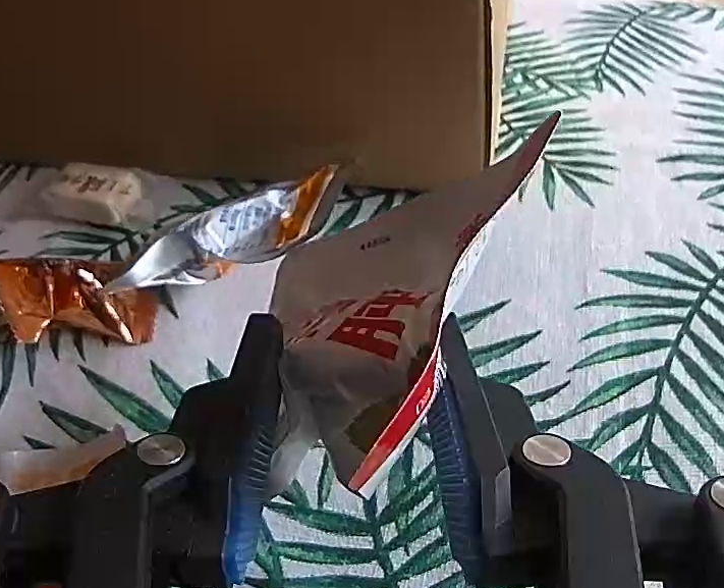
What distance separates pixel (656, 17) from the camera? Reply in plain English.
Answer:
From where the picture was taken, pixel (656, 17) is about 30.8 centimetres away.
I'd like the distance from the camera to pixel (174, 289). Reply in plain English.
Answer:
From where the picture was taken, pixel (174, 289) is about 20.5 centimetres away.
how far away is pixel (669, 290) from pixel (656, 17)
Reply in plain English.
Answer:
Between pixel (656, 17) and pixel (669, 290), the distance is 21.5 centimetres.
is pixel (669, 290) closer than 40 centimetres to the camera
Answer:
yes
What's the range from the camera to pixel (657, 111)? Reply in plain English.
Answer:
The range from the camera to pixel (657, 111) is 24.6 centimetres.
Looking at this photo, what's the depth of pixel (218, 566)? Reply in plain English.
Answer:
Measured from the camera, pixel (218, 566) is 7.0 centimetres away.
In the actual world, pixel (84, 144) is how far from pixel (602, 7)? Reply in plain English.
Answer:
The direct distance between pixel (84, 144) and pixel (602, 7) works out to 29.3 centimetres.
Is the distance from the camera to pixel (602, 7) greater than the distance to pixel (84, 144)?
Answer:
yes
